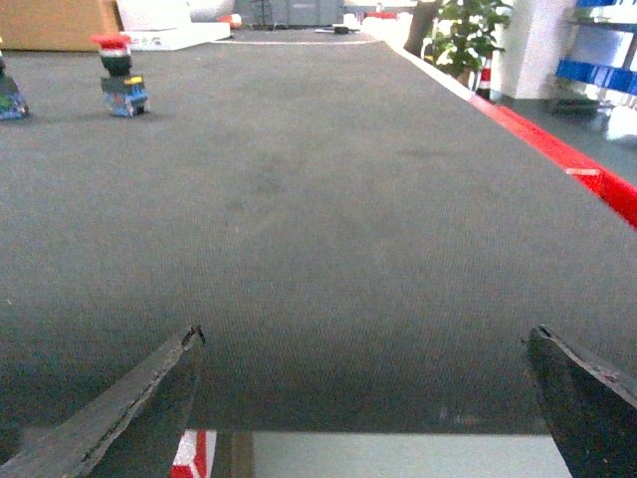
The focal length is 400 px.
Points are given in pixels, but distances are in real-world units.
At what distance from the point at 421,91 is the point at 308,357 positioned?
533 mm

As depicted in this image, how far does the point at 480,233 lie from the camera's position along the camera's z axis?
22.9cm

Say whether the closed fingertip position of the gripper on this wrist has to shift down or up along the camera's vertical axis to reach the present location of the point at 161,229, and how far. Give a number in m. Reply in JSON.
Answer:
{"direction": "up", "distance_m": 0.033}

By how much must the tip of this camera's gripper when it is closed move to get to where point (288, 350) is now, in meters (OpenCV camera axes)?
(-0.025, 0.022, 0.075)

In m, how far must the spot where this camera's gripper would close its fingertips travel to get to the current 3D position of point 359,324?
0.082

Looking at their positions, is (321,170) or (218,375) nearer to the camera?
(218,375)

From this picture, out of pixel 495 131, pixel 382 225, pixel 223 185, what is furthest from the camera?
pixel 495 131

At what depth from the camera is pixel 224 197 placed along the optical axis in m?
0.263

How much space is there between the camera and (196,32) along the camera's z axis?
125.7 centimetres

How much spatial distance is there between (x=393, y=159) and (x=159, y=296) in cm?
21.9

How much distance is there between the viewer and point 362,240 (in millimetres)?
221

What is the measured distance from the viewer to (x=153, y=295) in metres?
0.187

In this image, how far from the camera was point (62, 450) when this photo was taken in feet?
0.201

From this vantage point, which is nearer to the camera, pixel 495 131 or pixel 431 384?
pixel 431 384

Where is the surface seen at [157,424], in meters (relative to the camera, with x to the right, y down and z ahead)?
(-0.033, 0.035, 0.078)

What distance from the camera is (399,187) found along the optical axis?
11.07 inches

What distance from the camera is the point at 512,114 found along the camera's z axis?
0.472 m

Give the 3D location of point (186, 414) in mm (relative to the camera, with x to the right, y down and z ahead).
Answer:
(-32, 39, 93)

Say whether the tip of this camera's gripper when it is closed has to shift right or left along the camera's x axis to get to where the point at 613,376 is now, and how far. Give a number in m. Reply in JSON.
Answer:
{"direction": "right", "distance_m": 0.050}

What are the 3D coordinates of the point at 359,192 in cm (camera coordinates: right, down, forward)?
(2.4, -3.8, 27.4)

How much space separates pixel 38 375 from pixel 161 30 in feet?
3.895

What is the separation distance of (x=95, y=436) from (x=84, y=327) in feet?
0.442

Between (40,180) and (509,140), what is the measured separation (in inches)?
15.48

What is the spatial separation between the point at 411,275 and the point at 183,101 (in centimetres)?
43.4

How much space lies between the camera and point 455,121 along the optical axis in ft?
1.442

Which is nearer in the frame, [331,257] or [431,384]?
[431,384]

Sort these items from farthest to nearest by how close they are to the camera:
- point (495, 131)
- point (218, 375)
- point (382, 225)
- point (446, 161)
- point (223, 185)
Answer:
point (495, 131)
point (446, 161)
point (223, 185)
point (382, 225)
point (218, 375)
